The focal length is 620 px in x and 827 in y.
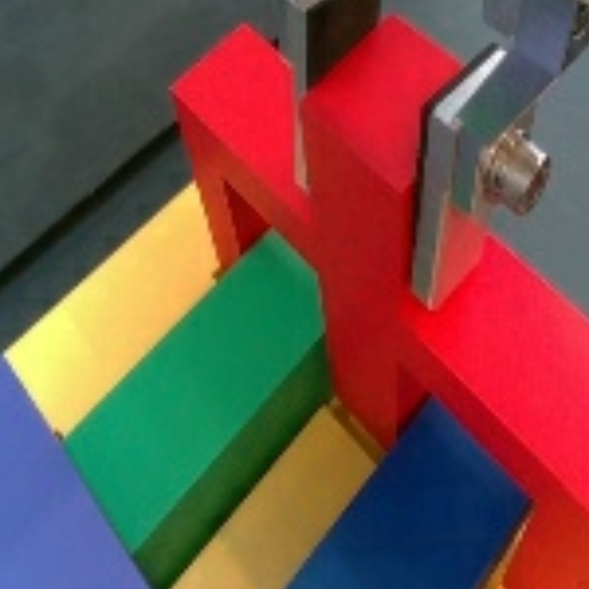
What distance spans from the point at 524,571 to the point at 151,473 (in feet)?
0.36

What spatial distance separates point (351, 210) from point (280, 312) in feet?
0.23

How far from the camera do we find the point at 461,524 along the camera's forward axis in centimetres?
16.8

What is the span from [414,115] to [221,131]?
6.9 cm

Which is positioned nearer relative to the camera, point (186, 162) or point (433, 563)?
point (433, 563)

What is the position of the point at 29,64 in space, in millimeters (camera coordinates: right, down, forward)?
(-131, -85, 320)

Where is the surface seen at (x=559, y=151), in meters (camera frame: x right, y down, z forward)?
(0.149, -0.060, 0.336)

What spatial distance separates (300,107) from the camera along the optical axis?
139mm

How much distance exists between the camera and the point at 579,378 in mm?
132

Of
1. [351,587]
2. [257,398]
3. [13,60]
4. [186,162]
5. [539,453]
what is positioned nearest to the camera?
[539,453]

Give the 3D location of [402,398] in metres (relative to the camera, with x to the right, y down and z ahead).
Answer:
(0.032, 0.023, 0.178)

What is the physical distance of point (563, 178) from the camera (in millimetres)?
327

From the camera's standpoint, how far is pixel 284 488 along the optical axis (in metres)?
0.20

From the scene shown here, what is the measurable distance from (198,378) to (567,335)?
109 millimetres

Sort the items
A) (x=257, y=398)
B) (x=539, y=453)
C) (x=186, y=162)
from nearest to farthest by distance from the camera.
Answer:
(x=539, y=453) < (x=257, y=398) < (x=186, y=162)

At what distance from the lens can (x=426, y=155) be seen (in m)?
0.12

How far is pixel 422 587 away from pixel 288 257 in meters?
0.09

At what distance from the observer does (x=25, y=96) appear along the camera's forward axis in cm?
32.0

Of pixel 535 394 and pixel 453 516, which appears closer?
pixel 535 394

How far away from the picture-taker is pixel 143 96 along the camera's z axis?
347 mm

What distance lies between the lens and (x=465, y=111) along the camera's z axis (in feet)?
0.35

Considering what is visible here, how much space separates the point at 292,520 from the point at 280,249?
69 mm

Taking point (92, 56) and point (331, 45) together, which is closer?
point (331, 45)
